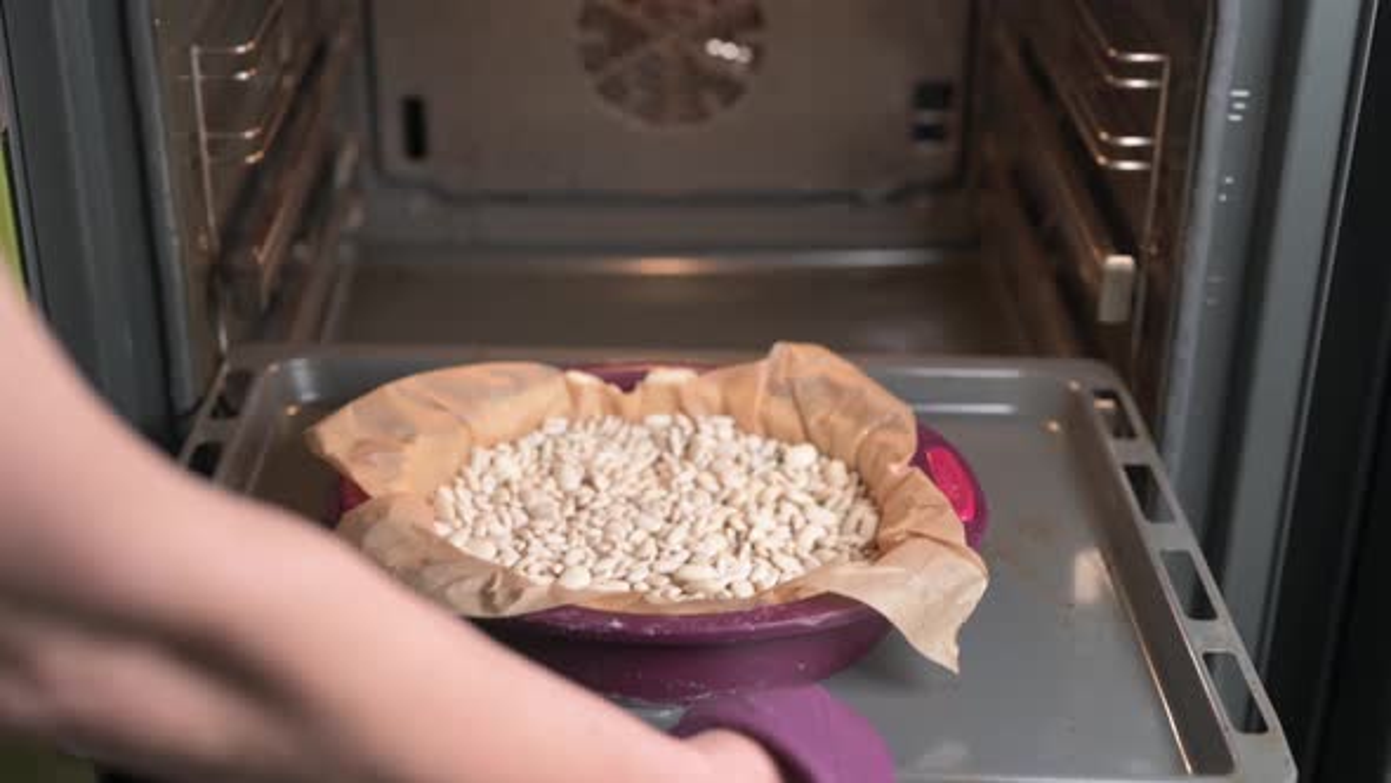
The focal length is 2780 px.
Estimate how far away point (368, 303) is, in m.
1.670
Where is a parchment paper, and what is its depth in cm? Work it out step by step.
Location: (748, 392)
Opposite edges: (310, 444), (956, 515)
Apparent span = √((956 − 310)² + (515 − 444)²) = 650 px
True span ≈ 29.5 cm
Distance from the camera = focal length × true span / apparent span = 2780 × 29.5 / 650 = 126.2 cm
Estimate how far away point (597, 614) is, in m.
1.129
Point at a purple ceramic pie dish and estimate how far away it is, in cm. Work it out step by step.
Location: (717, 635)
Opposite edges: (500, 640), (977, 541)
Apparent span = √((977 − 500)² + (640 − 541)²) = 487 px
True span ≈ 20.0 cm
Distance from the camera = focal length × true span / apparent span = 2780 × 20.0 / 487 = 114.2 cm
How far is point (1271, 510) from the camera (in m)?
1.329
